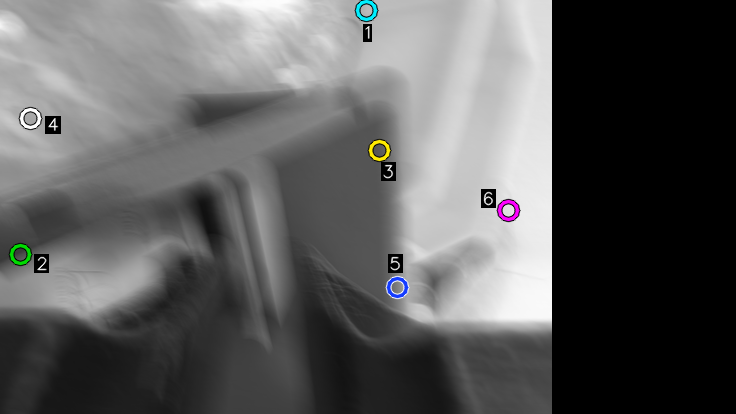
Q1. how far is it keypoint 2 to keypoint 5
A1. 14.2 cm

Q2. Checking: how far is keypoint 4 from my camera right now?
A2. 12.2 cm

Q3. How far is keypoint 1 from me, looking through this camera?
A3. 23.0 cm

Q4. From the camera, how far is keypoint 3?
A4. 14.4 cm

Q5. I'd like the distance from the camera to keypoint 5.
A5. 16.6 cm

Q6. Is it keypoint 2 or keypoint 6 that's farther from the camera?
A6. keypoint 6

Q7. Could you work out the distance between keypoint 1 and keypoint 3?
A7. 13.1 cm

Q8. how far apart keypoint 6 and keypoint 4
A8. 68.1 cm

